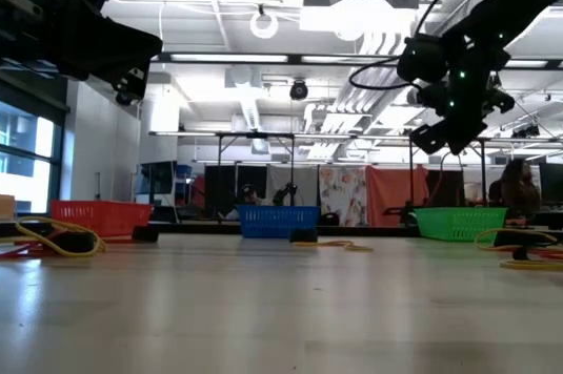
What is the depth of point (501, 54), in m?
0.477
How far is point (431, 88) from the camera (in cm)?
61.5
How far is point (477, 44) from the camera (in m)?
0.523
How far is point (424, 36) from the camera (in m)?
0.558
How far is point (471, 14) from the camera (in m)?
0.491
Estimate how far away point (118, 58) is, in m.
0.301
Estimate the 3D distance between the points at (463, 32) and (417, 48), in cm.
6.8
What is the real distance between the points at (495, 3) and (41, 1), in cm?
54.3
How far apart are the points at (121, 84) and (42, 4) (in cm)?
10.4
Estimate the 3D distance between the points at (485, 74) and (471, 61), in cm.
2.9
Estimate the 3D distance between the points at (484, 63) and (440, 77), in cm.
8.3
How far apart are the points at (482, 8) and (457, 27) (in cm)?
3.7
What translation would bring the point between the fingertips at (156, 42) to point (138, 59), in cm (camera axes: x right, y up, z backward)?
-2.0, -1.1, -1.0
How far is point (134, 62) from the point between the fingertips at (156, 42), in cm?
3.1
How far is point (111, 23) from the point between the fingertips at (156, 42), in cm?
4.0
